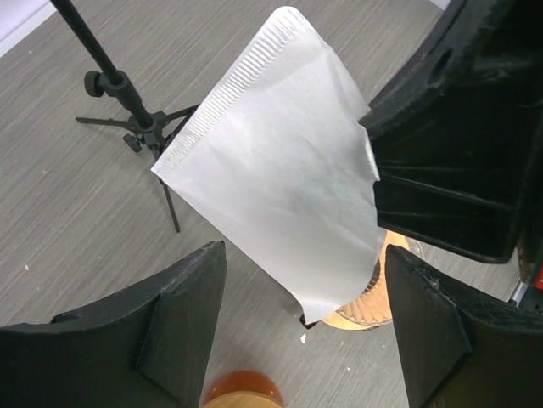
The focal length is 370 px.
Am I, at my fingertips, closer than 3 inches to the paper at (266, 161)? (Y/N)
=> Y.
